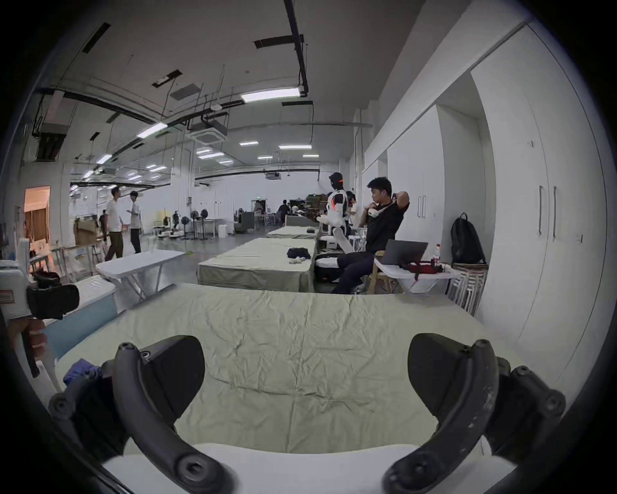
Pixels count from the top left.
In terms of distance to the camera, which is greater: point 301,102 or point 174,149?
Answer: point 174,149
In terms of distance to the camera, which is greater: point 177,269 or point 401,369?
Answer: point 177,269
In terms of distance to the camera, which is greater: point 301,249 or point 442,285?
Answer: point 301,249
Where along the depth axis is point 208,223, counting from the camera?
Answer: ~6.49 meters
